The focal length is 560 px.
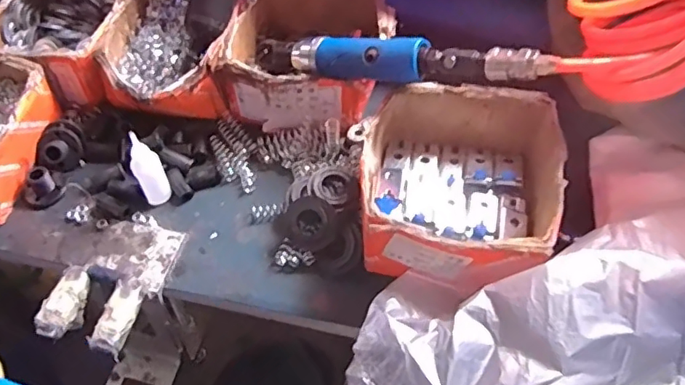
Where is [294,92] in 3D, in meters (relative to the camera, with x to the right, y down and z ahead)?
(-0.046, -0.093, 0.510)

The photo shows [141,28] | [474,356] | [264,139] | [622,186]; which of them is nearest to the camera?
[474,356]

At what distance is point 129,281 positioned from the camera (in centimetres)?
43.1

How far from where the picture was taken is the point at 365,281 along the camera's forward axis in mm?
462

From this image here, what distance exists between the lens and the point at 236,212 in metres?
0.506

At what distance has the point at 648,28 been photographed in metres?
0.419

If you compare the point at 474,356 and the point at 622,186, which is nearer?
the point at 474,356

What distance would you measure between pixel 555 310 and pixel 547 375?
4.1cm

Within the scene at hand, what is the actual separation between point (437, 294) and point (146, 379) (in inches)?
12.01

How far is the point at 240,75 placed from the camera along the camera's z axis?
0.509 meters

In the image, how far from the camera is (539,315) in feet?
1.233

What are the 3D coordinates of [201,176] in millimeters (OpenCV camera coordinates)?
(-136, -15, 519)

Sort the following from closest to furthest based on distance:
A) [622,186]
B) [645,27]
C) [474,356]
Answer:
1. [474,356]
2. [645,27]
3. [622,186]

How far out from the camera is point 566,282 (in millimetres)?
380

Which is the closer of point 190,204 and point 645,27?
point 645,27

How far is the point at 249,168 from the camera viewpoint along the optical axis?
0.528 m

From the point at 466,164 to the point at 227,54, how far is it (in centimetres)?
24.6

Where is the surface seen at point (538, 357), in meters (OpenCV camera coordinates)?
(0.122, 0.104, 0.371)

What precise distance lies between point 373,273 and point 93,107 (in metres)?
0.352

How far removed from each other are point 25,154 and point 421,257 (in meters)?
0.383

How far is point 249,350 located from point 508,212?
279mm

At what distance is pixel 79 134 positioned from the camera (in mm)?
525

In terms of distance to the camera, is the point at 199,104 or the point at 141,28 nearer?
the point at 199,104
